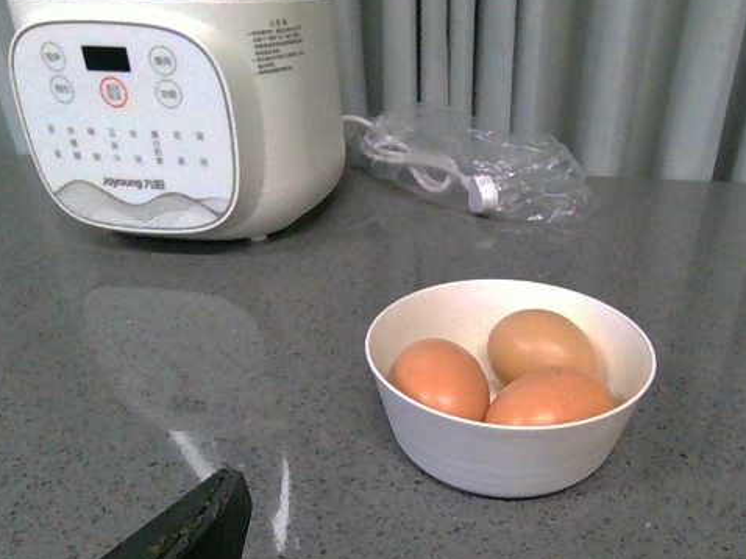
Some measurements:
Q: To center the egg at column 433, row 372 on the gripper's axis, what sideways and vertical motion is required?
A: left 1 cm and down 6 cm
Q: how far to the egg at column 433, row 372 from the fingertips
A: about 15 cm
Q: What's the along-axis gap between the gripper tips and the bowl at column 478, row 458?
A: about 10 cm
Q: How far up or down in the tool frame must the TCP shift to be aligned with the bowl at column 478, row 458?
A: down 8 cm
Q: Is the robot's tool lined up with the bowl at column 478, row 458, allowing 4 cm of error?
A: no
